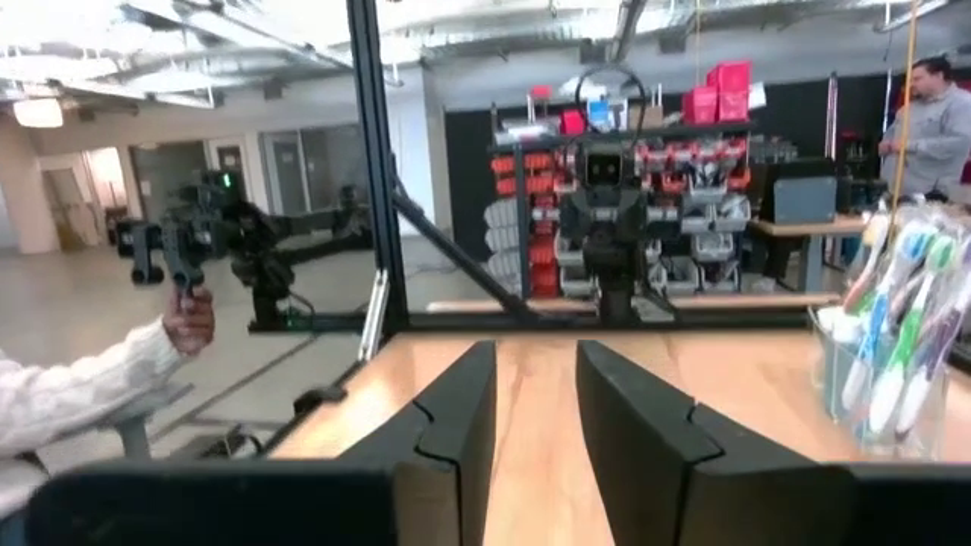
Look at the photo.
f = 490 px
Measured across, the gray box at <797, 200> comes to 25 cm.
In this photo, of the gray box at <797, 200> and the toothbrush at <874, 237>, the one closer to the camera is the toothbrush.
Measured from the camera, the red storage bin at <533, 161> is 275 cm away.
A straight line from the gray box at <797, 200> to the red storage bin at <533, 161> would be 130 cm long.
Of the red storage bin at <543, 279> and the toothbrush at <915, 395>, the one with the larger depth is the red storage bin.
